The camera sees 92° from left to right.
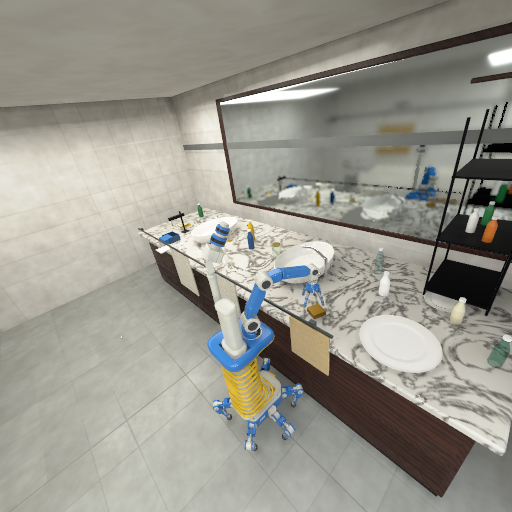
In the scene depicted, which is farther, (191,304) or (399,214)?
(191,304)

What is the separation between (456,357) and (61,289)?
4885 mm

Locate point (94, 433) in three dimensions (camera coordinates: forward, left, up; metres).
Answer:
(2.157, 1.408, -1.547)

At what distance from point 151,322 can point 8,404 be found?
1507 millimetres

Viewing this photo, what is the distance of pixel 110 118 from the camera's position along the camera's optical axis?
3723 mm

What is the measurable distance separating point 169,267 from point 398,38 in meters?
3.438

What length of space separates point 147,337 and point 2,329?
7.617 feet

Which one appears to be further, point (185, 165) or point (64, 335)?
point (185, 165)

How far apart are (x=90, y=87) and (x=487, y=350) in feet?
13.100

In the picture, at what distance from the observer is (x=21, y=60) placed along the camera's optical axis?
60.76 inches

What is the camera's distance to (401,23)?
1.781m

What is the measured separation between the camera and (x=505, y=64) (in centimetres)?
151.7

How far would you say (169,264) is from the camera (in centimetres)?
357.4

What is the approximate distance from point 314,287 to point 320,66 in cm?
207.4

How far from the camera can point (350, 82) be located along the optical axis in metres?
2.166

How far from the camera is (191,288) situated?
301.3 centimetres

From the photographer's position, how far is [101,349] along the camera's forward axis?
9.886 ft

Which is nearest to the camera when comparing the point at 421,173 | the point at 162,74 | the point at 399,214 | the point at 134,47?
the point at 134,47

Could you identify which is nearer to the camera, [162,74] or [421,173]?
[421,173]

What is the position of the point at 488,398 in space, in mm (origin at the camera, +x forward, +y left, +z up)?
(1177, -1106, -678)

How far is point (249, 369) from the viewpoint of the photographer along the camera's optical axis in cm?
161.7

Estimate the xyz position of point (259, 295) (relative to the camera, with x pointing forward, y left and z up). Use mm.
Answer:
(1554, -22, -248)

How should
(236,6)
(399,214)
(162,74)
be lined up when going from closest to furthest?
1. (236,6)
2. (399,214)
3. (162,74)
